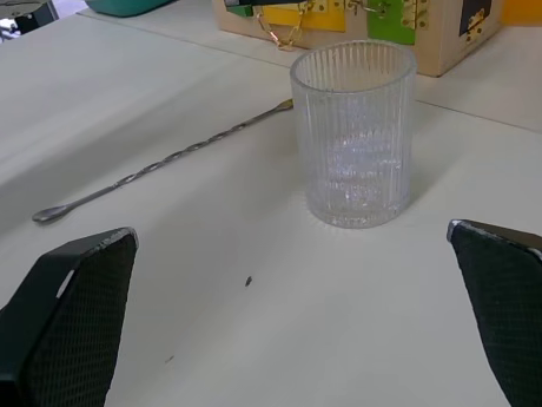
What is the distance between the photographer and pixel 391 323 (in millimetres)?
234

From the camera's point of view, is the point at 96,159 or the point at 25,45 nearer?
the point at 96,159

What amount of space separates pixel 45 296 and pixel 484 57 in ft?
1.50

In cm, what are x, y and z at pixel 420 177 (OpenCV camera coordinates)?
(10.0, -1.8, 31.7)

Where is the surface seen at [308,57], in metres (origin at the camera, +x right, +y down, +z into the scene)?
(0.021, -0.086, 0.274)

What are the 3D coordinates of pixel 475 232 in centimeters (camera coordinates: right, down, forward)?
(4.1, 0.6, 9.6)

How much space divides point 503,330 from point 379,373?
0.456ft

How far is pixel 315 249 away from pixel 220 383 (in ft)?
0.32

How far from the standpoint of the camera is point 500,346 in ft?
0.29

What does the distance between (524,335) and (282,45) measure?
46.7 cm

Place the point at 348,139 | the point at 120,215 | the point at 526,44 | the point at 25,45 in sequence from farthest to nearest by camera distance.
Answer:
the point at 25,45
the point at 526,44
the point at 120,215
the point at 348,139

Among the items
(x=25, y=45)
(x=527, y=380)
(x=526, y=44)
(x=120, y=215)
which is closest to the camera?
(x=527, y=380)

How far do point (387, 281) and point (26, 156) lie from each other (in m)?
0.34

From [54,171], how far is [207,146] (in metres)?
0.13

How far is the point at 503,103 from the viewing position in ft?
1.21

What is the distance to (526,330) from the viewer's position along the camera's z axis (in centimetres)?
7.9

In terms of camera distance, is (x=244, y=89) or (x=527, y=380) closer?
(x=527, y=380)

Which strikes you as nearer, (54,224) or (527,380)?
(527,380)

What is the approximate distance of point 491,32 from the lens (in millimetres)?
457

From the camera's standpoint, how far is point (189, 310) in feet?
0.83

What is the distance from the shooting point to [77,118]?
45.3 cm

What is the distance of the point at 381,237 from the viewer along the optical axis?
0.28 m

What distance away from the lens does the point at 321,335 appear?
23.3 cm
